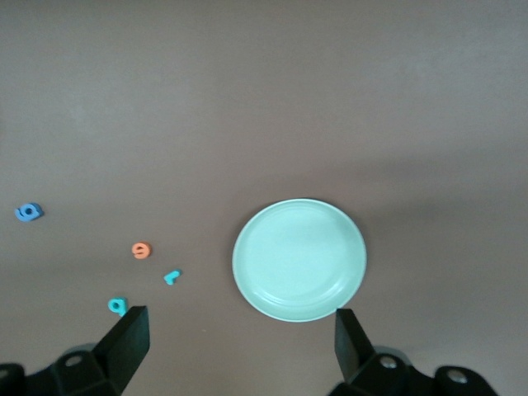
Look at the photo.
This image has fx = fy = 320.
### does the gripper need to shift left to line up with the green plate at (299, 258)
No

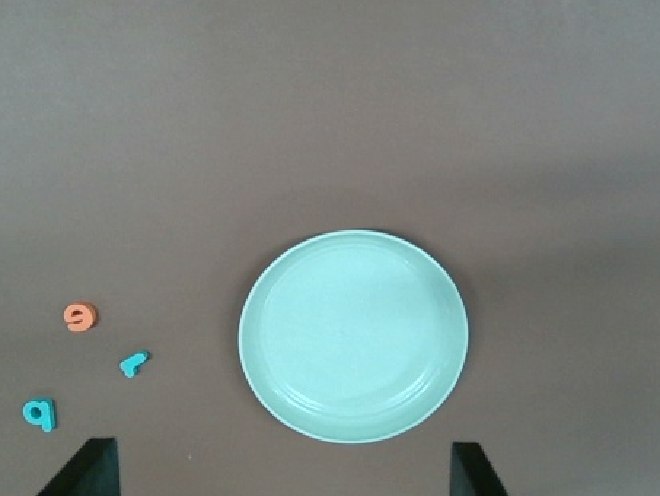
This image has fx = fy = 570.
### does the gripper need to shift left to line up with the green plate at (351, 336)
No

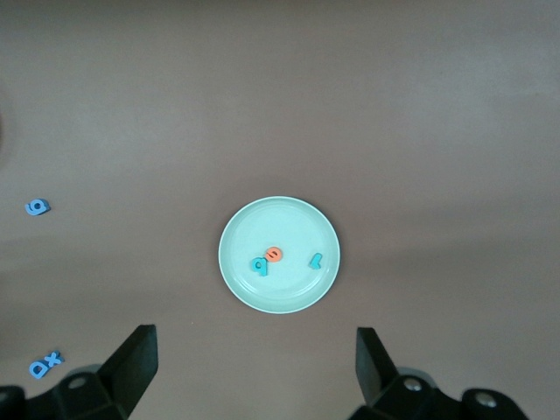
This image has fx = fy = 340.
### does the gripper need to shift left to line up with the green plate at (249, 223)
Yes

